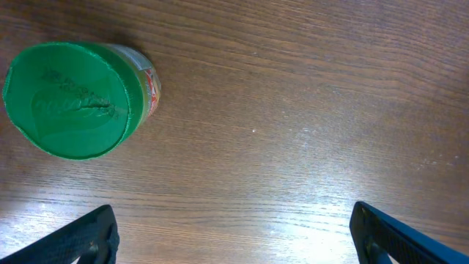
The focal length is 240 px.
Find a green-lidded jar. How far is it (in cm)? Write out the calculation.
Pixel: (82, 89)
Endpoints: (81, 42), (81, 159)
Size in the image = 159 − 42 = 117 px
Physical size ≈ 6.6 cm
Distance = focal length × physical size / size in the image = 240 × 6.6 / 117 = 13.5 cm
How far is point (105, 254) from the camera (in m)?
0.09
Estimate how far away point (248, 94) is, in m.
0.22
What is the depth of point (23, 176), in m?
0.23
